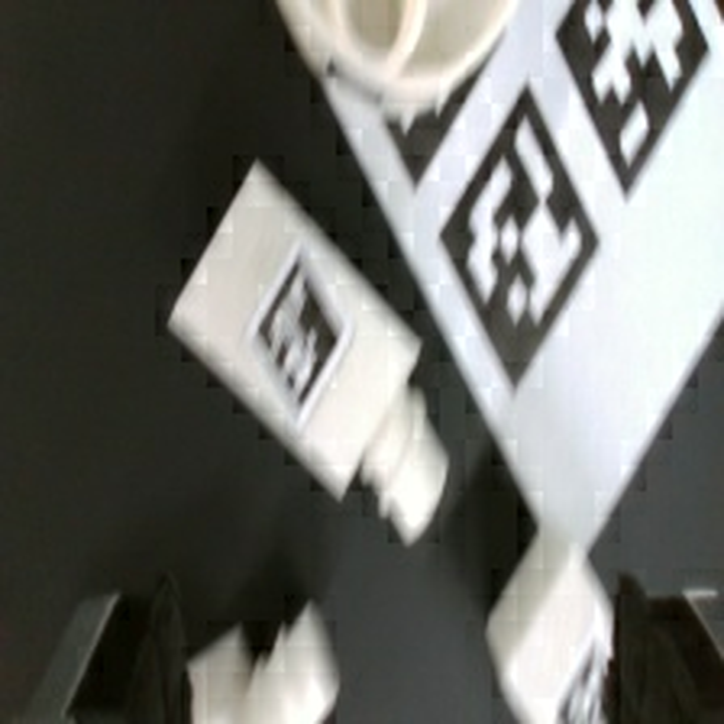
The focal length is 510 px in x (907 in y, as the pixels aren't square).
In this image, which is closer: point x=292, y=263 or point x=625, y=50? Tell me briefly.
Going with point x=292, y=263.
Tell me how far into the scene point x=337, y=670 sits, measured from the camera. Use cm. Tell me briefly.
It's 21.0 centimeters away.
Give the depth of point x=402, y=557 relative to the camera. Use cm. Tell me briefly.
The camera is 21.0 centimeters from point x=402, y=557.
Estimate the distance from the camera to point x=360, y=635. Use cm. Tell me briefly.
I'd estimate 21.0 centimeters.
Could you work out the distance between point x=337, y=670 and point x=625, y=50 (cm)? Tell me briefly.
My estimate is 18.4 centimeters.
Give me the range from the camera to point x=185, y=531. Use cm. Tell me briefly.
19.9 centimeters or so.
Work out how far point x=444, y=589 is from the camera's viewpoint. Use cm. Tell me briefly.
It's about 21.3 centimeters away.
